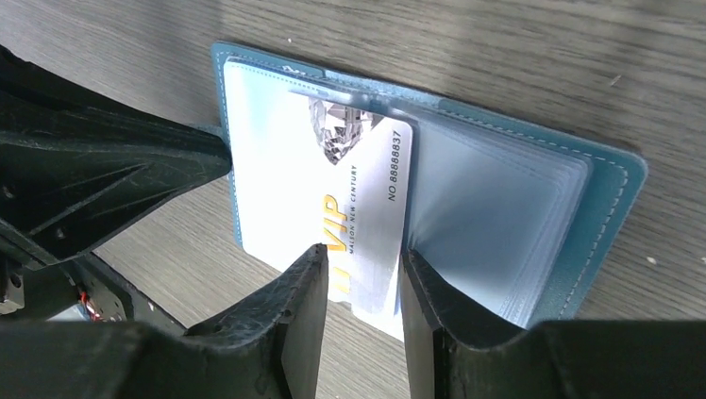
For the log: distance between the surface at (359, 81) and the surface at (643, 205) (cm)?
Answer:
Roughly 9.3 centimeters in a straight line.
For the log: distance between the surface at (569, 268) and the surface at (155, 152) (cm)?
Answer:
Roughly 15.5 centimeters in a straight line.
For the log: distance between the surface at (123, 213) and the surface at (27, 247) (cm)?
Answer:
Roughly 3.5 centimeters in a straight line.
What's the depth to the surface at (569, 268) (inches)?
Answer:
It's 4.7 inches away.
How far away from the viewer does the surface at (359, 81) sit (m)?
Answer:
Around 0.140 meters.
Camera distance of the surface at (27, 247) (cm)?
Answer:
The surface at (27, 247) sits about 15.6 centimeters away.
